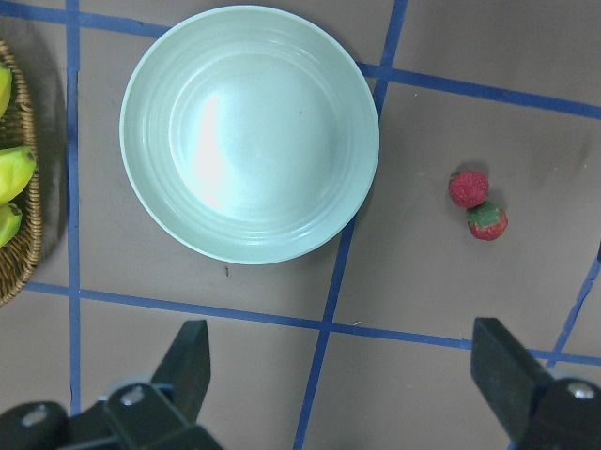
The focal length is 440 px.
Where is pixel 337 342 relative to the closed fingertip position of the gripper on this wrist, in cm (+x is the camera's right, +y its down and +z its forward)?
(1.8, 8.1, 28.1)

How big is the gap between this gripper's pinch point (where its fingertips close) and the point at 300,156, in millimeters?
225

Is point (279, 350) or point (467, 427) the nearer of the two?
point (279, 350)

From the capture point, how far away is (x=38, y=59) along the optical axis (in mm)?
337

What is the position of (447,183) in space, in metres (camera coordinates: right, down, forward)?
(0.121, -0.035, 0.381)

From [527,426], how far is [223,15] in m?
0.31

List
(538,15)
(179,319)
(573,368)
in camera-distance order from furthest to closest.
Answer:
(573,368) → (179,319) → (538,15)

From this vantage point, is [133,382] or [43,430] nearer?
[43,430]

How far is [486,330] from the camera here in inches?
5.19

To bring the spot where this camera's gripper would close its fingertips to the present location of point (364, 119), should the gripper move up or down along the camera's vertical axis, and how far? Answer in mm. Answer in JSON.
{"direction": "up", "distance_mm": 119}

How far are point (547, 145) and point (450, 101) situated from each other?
3.71 inches

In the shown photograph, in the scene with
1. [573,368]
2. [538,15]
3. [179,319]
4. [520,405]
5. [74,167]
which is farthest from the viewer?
[573,368]

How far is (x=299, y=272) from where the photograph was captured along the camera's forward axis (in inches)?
16.13

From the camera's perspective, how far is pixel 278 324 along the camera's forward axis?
0.43 m

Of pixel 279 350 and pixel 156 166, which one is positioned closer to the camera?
pixel 156 166

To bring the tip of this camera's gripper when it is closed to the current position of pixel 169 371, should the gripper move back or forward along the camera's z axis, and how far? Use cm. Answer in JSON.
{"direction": "back", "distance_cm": 4.8}

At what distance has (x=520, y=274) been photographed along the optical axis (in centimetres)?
41.6

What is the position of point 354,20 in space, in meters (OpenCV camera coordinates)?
(0.035, -0.154, 0.332)

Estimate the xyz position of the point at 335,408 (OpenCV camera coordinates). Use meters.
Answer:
(0.030, 0.198, 0.471)

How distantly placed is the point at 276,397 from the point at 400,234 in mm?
220

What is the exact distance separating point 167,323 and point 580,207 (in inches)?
15.69

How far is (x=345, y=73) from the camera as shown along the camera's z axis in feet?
1.07

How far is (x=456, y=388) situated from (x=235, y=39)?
40.1 cm

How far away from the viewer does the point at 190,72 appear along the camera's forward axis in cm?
33.3

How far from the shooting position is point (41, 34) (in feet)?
1.08

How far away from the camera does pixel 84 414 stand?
4.01 inches

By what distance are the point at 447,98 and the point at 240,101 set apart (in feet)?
0.54
